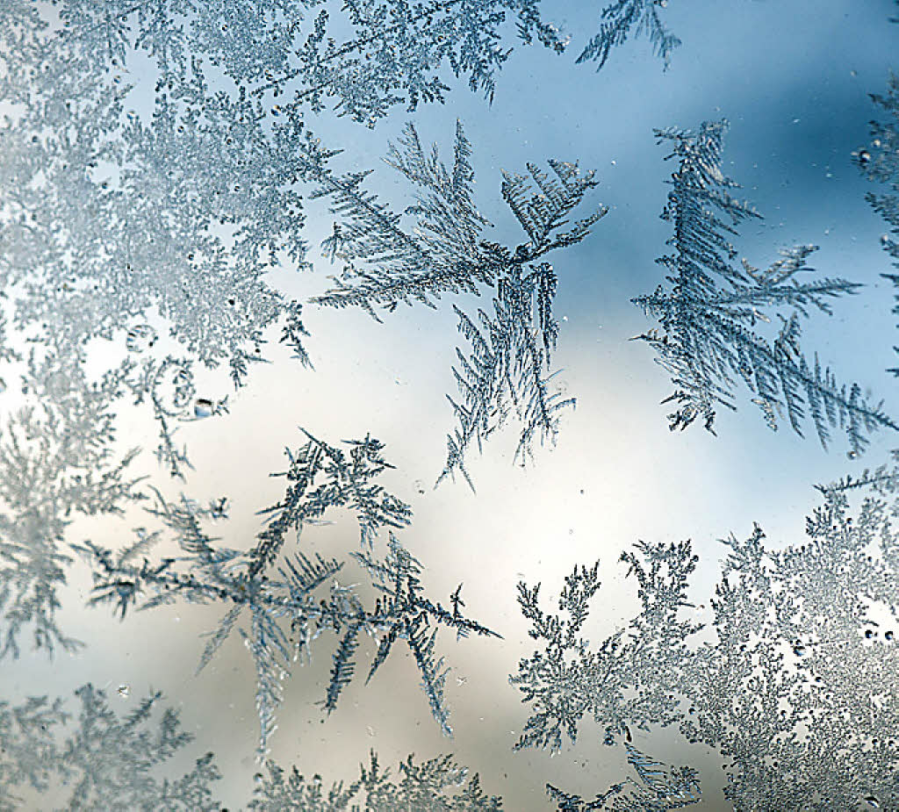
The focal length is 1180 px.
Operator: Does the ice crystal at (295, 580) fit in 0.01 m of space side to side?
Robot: No
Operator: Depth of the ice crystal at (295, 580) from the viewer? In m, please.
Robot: 0.083
